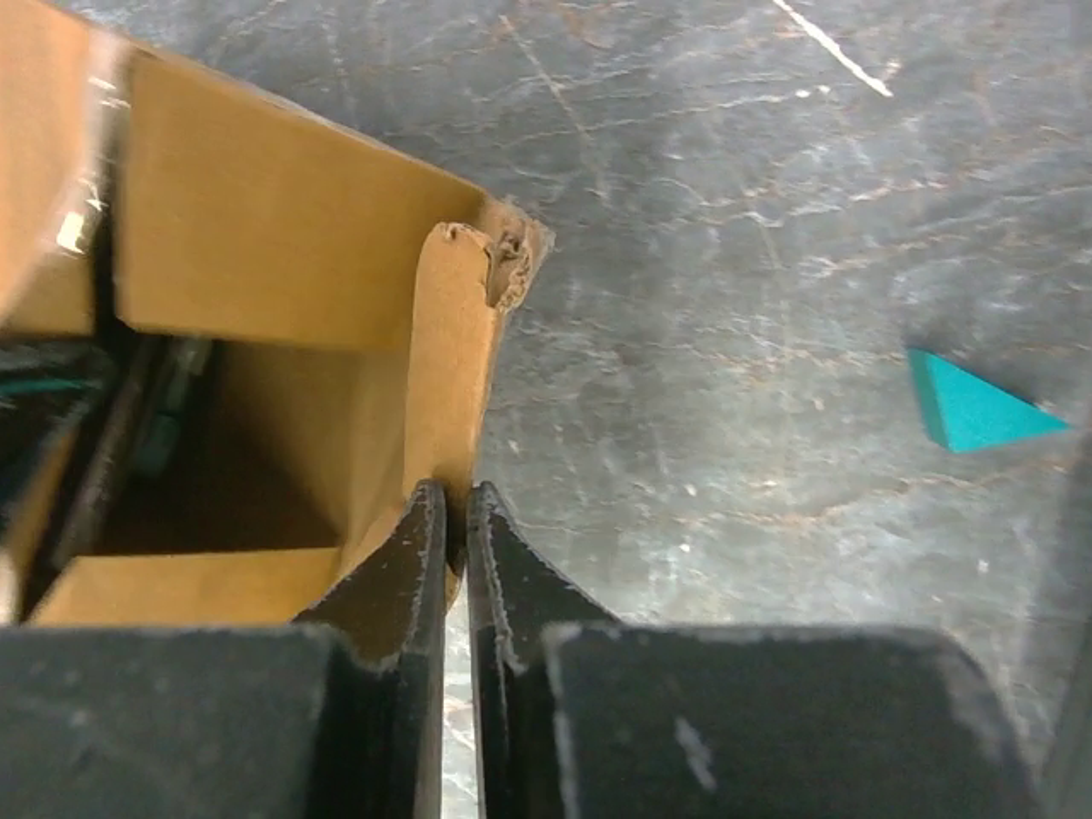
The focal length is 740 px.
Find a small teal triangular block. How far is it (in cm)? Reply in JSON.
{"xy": [971, 408], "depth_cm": 24.0}
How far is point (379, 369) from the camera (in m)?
0.25
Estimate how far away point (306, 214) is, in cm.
19.4
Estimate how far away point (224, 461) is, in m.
0.28
